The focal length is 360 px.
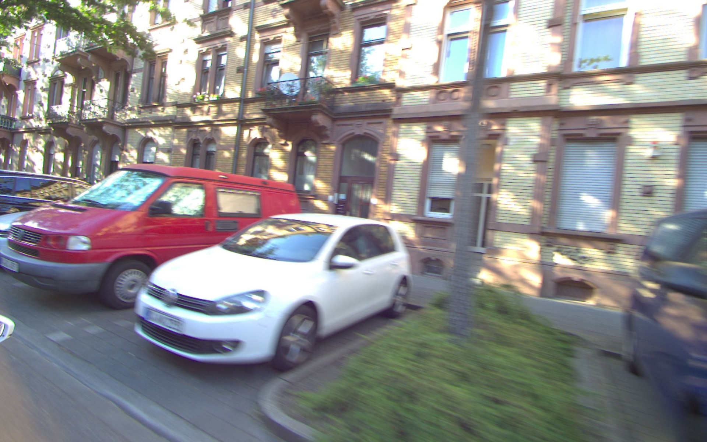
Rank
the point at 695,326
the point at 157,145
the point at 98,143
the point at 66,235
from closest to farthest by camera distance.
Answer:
1. the point at 695,326
2. the point at 66,235
3. the point at 157,145
4. the point at 98,143

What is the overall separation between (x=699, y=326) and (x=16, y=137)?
35077 mm

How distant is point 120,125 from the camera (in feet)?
59.3

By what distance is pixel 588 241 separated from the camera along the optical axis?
844 centimetres

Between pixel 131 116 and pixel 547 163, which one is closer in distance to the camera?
pixel 547 163

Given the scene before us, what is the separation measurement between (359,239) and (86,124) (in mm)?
20098

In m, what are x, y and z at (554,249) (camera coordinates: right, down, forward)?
(4.81, 0.43, 8.80)

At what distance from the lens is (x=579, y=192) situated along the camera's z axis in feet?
28.7

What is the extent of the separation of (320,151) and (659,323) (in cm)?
1050

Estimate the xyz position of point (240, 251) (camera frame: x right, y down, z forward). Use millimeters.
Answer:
(-1284, 219, 4075)

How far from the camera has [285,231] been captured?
5424mm

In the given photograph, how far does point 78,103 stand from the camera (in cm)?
2135

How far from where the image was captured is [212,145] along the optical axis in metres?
15.2

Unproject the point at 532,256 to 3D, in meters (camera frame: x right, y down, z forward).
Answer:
(4.30, 0.60, 8.81)

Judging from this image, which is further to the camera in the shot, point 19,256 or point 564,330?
point 564,330

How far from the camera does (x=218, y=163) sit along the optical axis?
576 inches

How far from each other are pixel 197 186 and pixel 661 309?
5844 mm

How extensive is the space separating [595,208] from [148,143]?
18.3 meters

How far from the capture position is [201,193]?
5.72 meters

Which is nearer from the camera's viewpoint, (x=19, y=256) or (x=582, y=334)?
(x=19, y=256)

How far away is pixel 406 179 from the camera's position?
10589mm

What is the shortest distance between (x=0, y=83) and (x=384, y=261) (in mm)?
35374

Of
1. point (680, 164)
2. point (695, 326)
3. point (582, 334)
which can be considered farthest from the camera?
point (680, 164)
